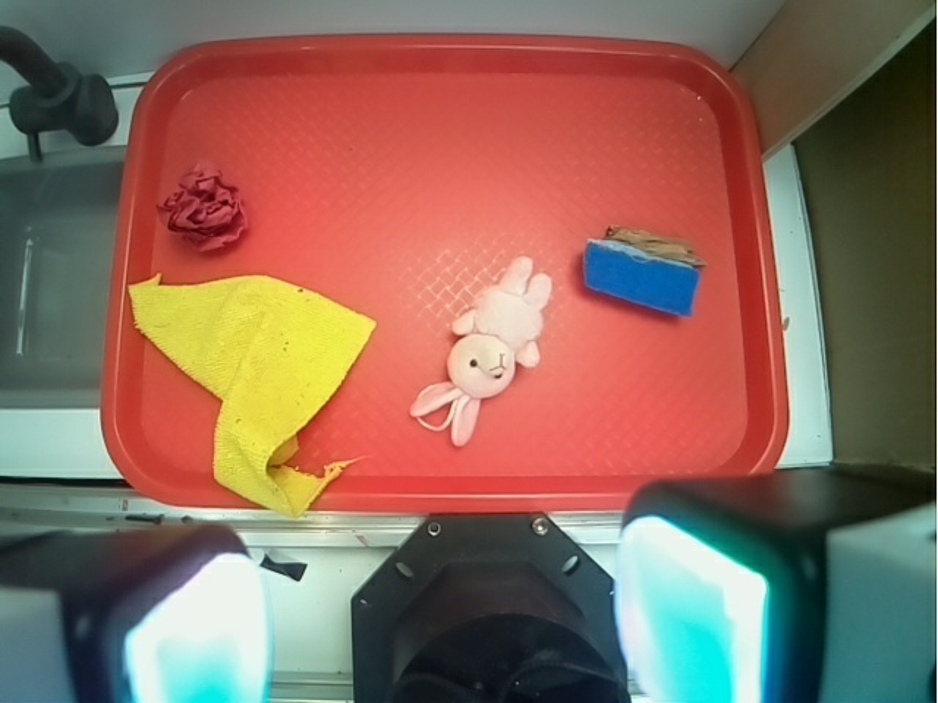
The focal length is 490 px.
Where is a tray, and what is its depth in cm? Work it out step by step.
Position in the image: (441, 475)
Endpoints: (113, 273), (774, 273)
Span in the image = 774 - 113 = 661 px
Real span ≈ 40.3 cm
Distance = focal length · real span / span in the image = 490 · 40.3 / 661 = 29.9 cm
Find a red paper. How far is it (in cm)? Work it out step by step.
Position in the image: (202, 208)
Endpoints: (177, 187), (237, 238)
Span in the image = √((237 - 177)² + (238 - 187)²) = 79 px
Real span ≈ 4.9 cm
Distance = focal length · real span / span in the image = 490 · 4.9 / 79 = 30.4 cm
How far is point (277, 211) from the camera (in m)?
0.30
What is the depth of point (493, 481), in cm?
27.9
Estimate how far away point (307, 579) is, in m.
0.27
